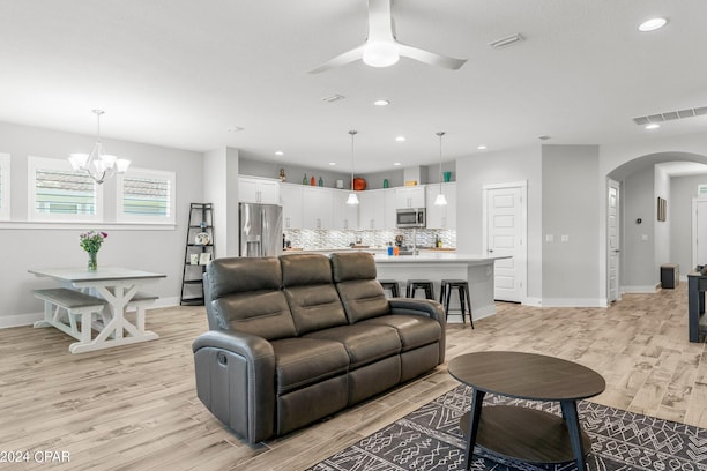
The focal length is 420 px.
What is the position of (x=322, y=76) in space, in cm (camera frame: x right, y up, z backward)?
(-29, 153, -405)

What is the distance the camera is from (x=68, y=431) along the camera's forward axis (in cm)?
266

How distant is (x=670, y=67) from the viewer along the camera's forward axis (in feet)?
12.4

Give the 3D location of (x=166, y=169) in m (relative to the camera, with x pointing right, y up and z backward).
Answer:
(-3.13, 1.12, -7.10)

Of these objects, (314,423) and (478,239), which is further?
(478,239)

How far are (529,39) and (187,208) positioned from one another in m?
6.01

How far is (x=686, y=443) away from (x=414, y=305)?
2.07 metres

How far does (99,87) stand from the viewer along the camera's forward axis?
426 cm

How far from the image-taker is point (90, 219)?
6293mm

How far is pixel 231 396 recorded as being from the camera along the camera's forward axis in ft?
8.24

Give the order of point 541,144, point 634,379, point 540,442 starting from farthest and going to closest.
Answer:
point 541,144
point 634,379
point 540,442

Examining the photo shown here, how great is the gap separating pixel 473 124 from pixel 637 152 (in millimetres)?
2949

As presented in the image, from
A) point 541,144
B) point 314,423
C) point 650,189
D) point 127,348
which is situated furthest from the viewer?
point 650,189

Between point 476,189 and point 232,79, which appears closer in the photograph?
point 232,79

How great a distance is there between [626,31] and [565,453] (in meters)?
2.96

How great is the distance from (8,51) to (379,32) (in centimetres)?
318

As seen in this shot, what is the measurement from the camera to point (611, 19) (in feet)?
9.66

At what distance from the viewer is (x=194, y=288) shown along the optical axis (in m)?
7.43

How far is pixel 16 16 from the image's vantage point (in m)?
2.92

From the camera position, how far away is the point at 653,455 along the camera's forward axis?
231 cm

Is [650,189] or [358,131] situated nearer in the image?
[358,131]

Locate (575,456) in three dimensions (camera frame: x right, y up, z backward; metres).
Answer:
(1.06, -1.06, -2.02)

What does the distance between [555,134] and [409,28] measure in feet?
13.5
